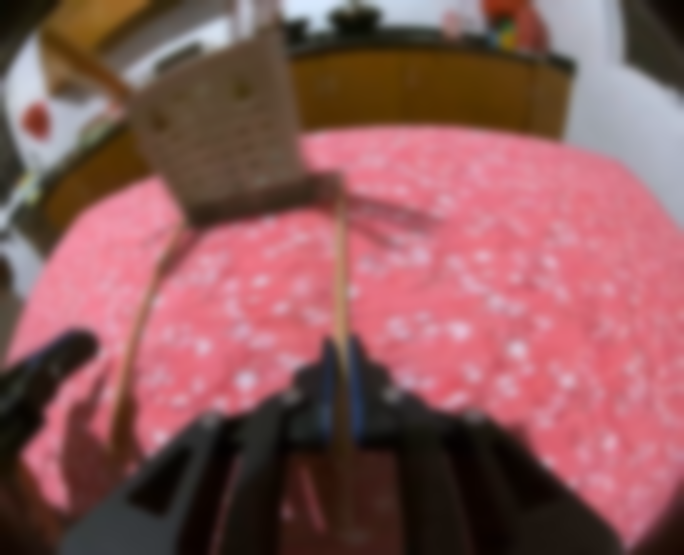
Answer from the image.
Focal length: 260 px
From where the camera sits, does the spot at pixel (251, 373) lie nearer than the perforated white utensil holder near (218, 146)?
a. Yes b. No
a.

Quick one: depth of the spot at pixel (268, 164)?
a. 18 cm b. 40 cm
a.

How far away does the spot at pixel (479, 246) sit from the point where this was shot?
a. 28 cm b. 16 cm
b.

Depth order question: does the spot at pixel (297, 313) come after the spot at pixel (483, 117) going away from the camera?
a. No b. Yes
a.

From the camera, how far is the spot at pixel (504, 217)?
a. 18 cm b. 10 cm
a.

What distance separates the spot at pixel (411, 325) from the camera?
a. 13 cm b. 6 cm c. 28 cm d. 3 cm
a.

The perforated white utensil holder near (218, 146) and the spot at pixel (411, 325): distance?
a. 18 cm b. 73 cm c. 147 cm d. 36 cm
a.

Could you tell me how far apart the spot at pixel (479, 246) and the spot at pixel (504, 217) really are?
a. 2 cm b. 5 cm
b.

